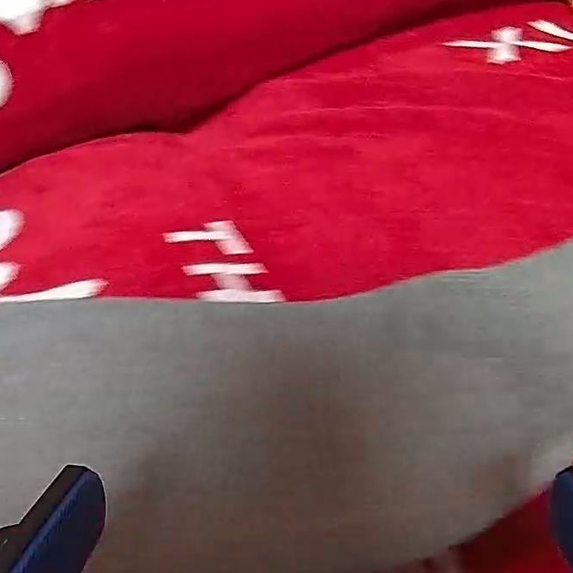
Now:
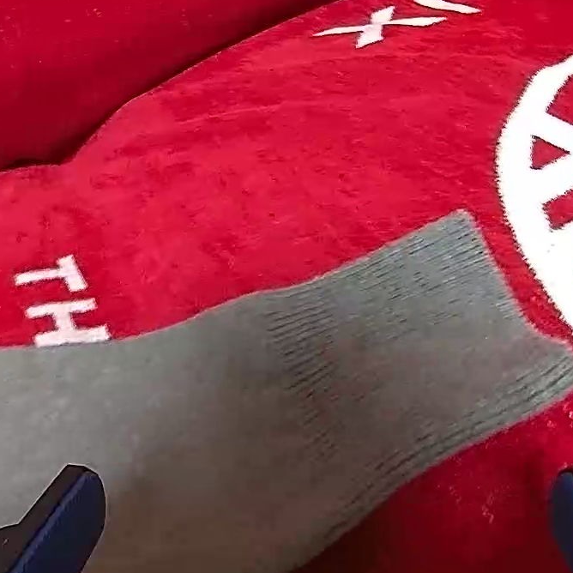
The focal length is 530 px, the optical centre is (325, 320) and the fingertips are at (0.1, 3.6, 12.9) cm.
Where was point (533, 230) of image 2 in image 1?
out of view
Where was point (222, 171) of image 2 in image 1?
[392, 160]
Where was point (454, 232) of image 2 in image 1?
out of view
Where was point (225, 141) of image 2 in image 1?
[387, 132]
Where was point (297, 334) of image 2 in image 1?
[489, 310]
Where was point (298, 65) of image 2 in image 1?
[444, 72]
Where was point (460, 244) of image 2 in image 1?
out of view
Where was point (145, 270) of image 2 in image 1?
[316, 241]
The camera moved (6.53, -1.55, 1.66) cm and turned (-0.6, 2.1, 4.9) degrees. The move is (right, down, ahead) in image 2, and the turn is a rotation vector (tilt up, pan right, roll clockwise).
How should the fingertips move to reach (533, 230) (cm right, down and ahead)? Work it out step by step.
In image 1: out of view, so can't triangulate
Depth ≈ 18.8 cm
Right of the camera ≈ 7.9 cm
Down from the camera ≈ -3.4 cm
Offset = (right, down, depth) − fingertips = (7.9, -3.4, 18.8) − (0.1, 3.6, 12.9) = (7.8, -7.0, 5.9) cm
Between the fingers? no
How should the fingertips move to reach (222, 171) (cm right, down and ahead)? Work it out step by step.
In image 1: (392, 160)
Lens distortion: small
Corrected for the turn = (392, 160) rotated by (0.6, -2.1, -4.9) degrees = (358, 150)
Disparity in x = 358 − 222 = 136 px
Pixels from centre = 358 − 325 = 33 px
Depth = (focal length × move right − pixels from centre × move ahead) / disparity = (530 × 6.53 − 33 × 1.66) / 136 = (3460.9 − 54.78) / 136 = 3406.12 / 136 = 25.0 cm
Right of the camera ≈ -5.1 cm
Down from the camera ≈ -7.4 cm
Offset = (right, down, depth) − fingertips = (-5.1, -7.4, 25.0) − (0.1, 3.6, 12.9) = (-5.2, -11.0, 12.1) cm
Between the fingers? no
